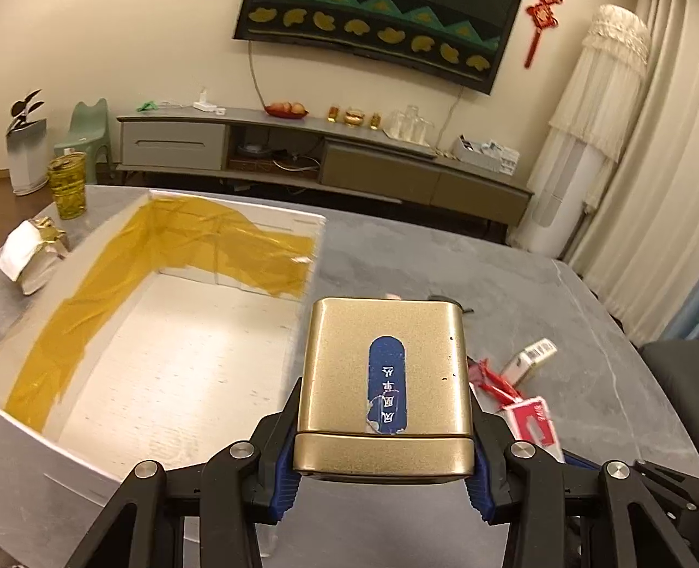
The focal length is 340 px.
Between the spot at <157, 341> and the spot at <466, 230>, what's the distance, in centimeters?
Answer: 185.7 cm.
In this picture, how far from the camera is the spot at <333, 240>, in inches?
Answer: 22.7 in.
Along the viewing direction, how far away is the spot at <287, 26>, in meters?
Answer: 1.299 m.
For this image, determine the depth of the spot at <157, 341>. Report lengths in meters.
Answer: 0.320 m.
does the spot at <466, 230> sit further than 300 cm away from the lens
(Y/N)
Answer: N.
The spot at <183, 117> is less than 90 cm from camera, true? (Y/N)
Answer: N.
